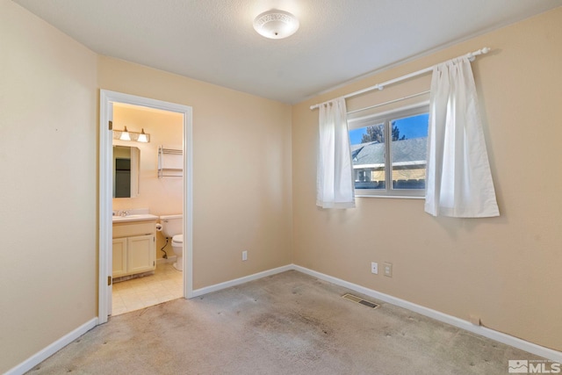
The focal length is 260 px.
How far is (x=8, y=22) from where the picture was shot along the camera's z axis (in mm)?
1644

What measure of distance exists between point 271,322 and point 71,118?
2.37m

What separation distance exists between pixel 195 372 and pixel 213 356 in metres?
0.19

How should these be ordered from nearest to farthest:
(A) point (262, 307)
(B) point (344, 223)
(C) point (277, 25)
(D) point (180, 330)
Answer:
(C) point (277, 25)
(D) point (180, 330)
(A) point (262, 307)
(B) point (344, 223)

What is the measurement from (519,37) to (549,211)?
4.16ft

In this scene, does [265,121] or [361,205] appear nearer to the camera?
[361,205]

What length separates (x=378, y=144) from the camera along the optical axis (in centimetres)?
287

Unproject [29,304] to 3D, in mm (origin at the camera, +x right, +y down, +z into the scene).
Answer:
(-1692, 785, 1765)

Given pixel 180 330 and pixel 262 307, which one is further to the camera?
pixel 262 307

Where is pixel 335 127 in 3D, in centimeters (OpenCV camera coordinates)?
(63, -70, 307)

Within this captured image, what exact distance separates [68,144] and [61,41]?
77 centimetres

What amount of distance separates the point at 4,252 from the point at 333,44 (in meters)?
2.74

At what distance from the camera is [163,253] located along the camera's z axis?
4.25 m

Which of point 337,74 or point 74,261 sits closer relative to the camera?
point 74,261

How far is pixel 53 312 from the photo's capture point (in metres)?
1.92

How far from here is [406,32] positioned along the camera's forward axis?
2.03 meters

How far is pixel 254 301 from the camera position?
2752 millimetres

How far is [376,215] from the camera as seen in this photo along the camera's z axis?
2803 mm

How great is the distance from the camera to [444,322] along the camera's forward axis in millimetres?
2266

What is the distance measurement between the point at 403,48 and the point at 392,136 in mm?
819

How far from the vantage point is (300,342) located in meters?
2.02

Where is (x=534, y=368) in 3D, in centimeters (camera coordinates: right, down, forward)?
(164, 117, 170)

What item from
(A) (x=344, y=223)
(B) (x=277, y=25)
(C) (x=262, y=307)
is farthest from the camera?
(A) (x=344, y=223)
